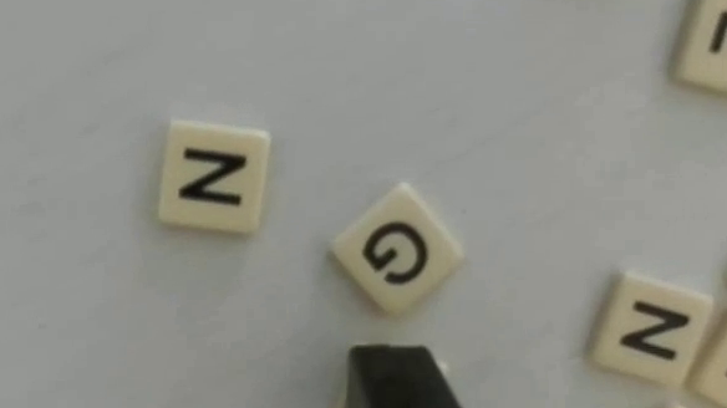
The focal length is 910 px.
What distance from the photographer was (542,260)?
0.592 feet

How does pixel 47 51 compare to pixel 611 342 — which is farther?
pixel 611 342

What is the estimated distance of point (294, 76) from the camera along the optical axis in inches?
6.67

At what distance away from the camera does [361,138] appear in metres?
0.172

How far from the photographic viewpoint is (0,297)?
162 mm

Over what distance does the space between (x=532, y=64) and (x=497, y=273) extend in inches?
1.54

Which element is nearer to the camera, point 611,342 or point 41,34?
point 41,34

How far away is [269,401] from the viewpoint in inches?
6.81

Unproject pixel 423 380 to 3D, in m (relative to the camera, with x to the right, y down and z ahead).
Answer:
(0.010, 0.029, 0.153)

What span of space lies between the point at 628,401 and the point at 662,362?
0.033 ft

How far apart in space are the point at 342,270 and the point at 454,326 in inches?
0.97

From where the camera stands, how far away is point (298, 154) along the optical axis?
171mm

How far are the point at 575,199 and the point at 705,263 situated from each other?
0.029m

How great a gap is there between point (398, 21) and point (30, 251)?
0.080 metres

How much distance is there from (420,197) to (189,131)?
1.76 inches

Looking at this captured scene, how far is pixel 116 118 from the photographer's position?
16.4 cm

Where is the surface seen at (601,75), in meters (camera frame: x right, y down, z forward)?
(0.043, -0.023, 0.180)

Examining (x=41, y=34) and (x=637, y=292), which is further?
(x=637, y=292)

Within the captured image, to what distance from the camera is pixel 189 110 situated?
0.166 metres

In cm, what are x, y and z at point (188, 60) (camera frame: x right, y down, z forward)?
(-3.2, -2.6, 16.6)

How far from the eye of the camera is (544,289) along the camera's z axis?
7.13 inches
